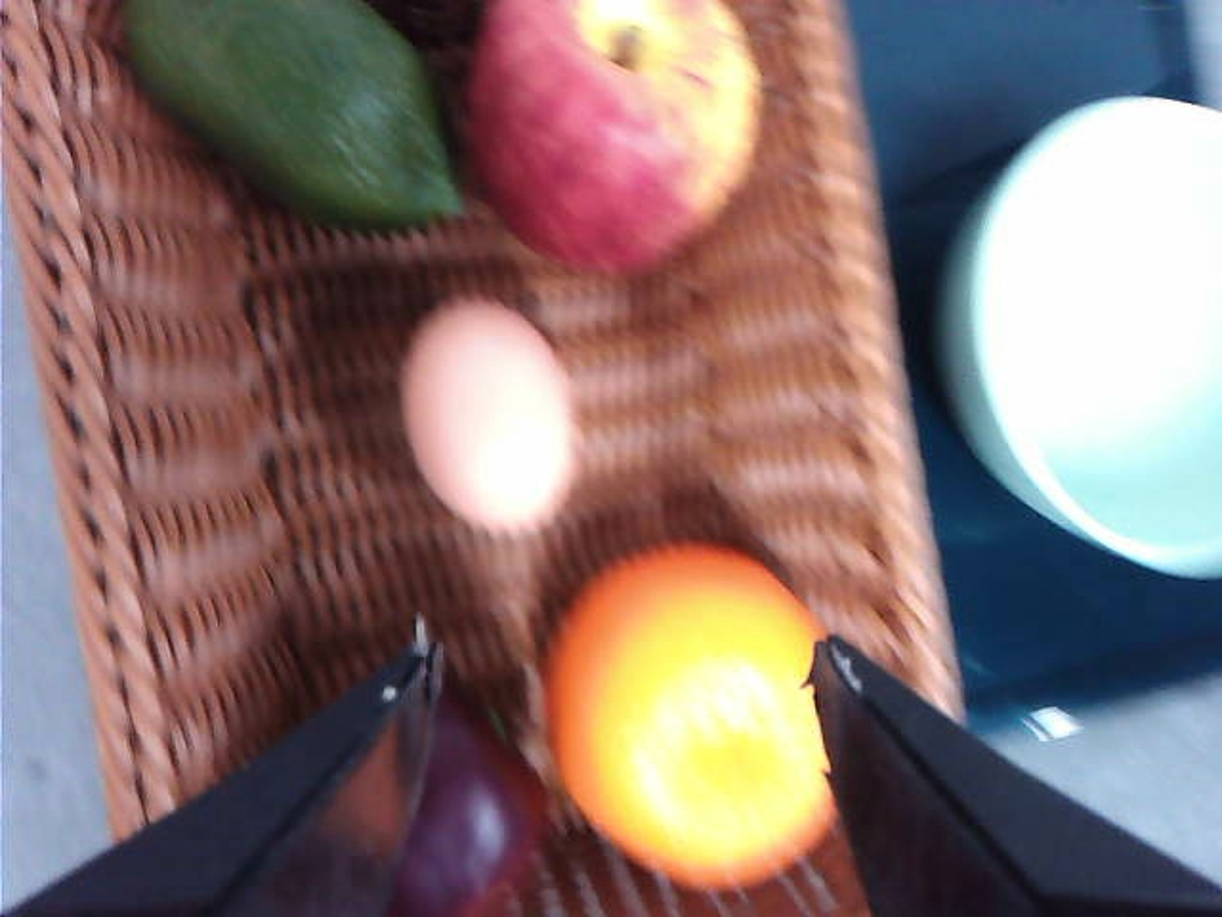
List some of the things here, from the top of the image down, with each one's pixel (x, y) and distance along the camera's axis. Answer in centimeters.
1. dark blue tray: [953, 88]; 30.6 cm
2. green cucumber: [333, 113]; 19.6 cm
3. red apple: [606, 134]; 19.3 cm
4. white bowl: [1081, 312]; 30.8 cm
5. brown egg: [487, 404]; 21.3 cm
6. brown wicker basket: [252, 532]; 22.6 cm
7. orange fruit: [682, 726]; 20.4 cm
8. purple eggplant: [480, 822]; 19.4 cm

